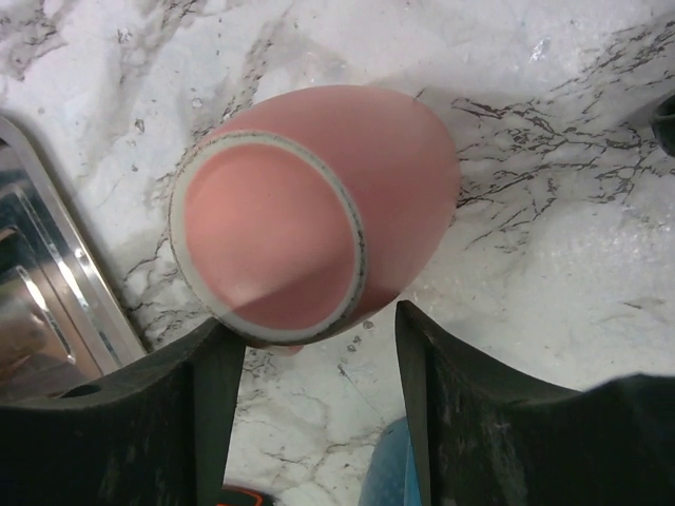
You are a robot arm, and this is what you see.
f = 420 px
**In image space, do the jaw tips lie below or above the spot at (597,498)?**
above

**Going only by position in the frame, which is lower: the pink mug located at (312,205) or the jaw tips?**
the jaw tips

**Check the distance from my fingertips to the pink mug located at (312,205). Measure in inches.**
2.6 inches

